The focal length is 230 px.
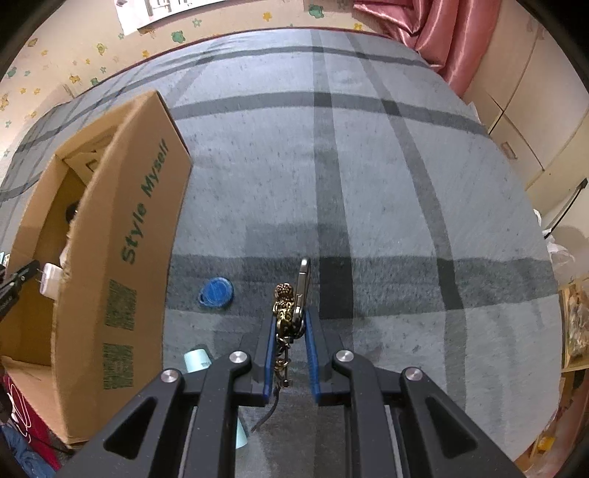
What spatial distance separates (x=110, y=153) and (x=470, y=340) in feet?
1.116

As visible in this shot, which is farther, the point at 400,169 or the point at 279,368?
the point at 400,169

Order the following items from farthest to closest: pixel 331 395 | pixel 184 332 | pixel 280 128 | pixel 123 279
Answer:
pixel 280 128, pixel 184 332, pixel 123 279, pixel 331 395

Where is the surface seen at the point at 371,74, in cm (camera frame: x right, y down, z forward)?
(17.3, -38.8, 34.7)

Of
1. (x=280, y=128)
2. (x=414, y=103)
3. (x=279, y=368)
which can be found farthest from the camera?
(x=414, y=103)

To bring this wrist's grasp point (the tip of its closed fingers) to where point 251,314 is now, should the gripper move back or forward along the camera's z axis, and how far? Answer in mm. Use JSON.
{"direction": "forward", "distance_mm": 53}

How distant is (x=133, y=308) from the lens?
0.138m

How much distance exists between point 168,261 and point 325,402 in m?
0.192

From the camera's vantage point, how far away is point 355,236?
20.3 centimetres

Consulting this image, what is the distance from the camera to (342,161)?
0.241 meters

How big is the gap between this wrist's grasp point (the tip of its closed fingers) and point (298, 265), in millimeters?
72

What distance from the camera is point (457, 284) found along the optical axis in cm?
17.7

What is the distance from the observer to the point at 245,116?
28.7 centimetres

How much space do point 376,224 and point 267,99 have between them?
271mm

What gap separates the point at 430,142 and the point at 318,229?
0.235m

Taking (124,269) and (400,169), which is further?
(400,169)

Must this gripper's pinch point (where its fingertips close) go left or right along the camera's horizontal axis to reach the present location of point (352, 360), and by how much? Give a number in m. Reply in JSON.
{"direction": "right", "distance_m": 0.020}

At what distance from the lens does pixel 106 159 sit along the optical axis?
0.357 feet

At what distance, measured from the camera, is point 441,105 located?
300 millimetres

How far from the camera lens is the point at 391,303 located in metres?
0.176

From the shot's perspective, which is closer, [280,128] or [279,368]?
[279,368]

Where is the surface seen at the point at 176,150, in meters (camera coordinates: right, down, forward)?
(-0.126, -0.115, 0.208)

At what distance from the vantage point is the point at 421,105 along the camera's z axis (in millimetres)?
299

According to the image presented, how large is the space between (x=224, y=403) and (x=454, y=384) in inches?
8.02

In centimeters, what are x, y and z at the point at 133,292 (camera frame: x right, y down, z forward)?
(-12.0, 2.8, 14.1)

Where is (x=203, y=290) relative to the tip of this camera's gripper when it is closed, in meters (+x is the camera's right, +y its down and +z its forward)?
(-0.078, -0.005, 0.059)

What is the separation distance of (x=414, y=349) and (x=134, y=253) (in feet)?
0.785
